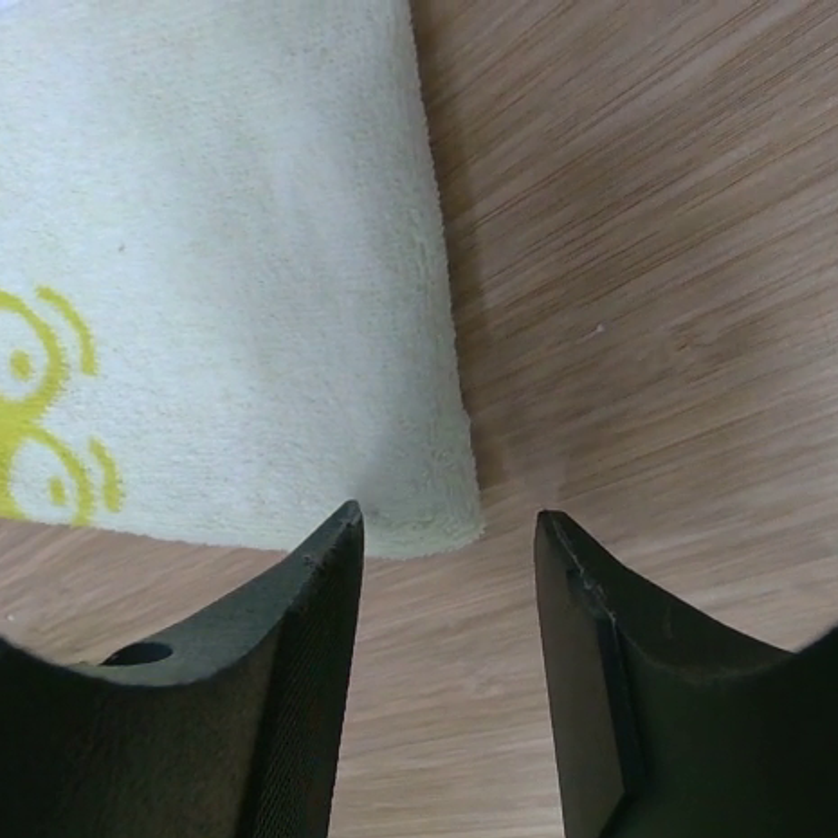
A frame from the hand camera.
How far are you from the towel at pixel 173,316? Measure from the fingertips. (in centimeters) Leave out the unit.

7.6

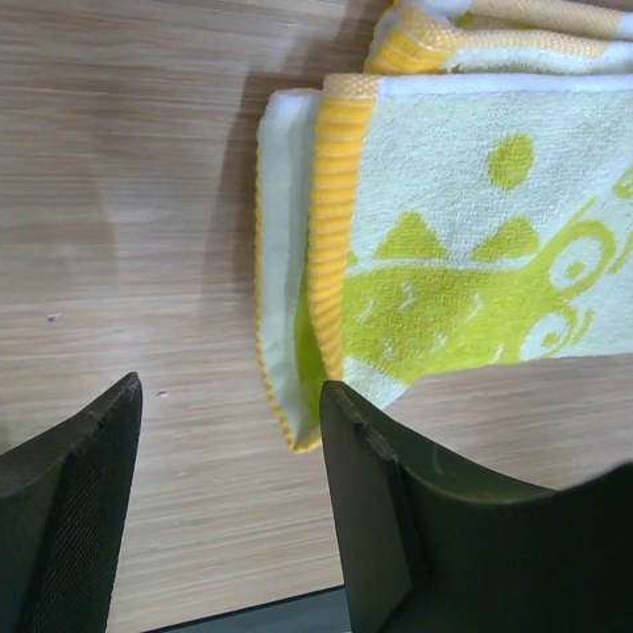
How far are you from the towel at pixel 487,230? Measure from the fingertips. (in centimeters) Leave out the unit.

9.6

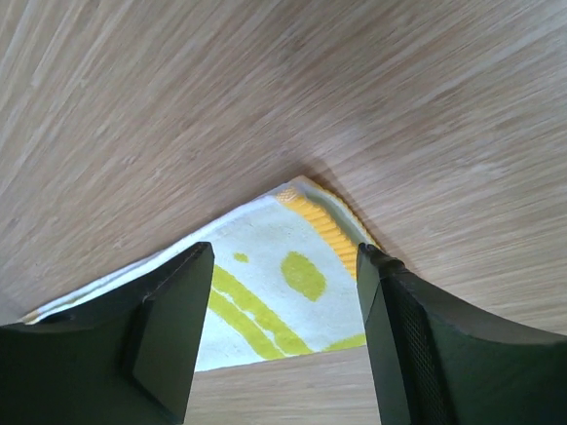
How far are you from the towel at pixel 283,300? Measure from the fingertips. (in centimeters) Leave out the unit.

11.9

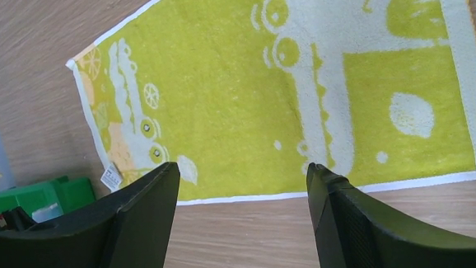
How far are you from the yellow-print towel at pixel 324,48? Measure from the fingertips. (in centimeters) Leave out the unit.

16.2

